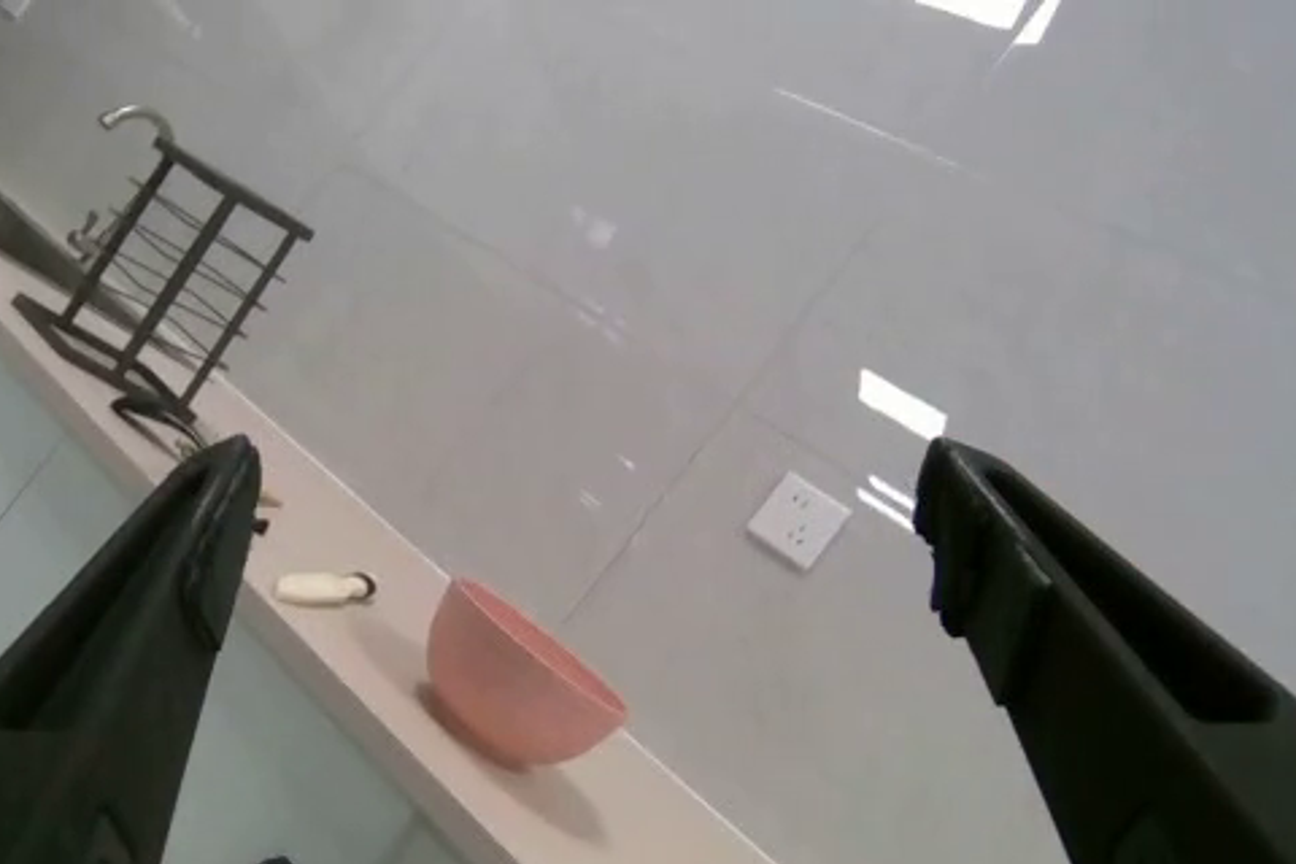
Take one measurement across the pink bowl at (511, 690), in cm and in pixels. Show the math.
Physical span ≈ 12.1 cm
Endpoints: (430, 628), (586, 749)
Span in pixels = √((586 - 430)² + (749 - 628)²) = 197 px
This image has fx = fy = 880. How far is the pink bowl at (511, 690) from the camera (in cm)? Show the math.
Distance from the camera = focal length × physical span / span in pixels = 880 × 12.1 / 197 = 54.1 cm
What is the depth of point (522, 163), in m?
1.25
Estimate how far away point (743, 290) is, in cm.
107.9
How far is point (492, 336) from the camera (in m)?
1.21
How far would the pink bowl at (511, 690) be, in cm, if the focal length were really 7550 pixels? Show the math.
Distance from the camera = focal length × physical span / span in pixels = 7550 × 12.1 / 197 = 463.7 cm
